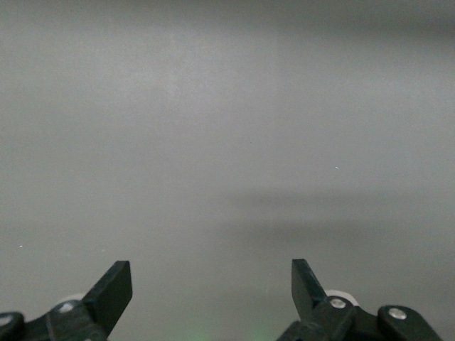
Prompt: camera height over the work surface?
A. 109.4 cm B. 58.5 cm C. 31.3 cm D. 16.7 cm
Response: B

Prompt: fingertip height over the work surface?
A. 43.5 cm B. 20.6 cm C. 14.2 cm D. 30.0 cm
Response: A

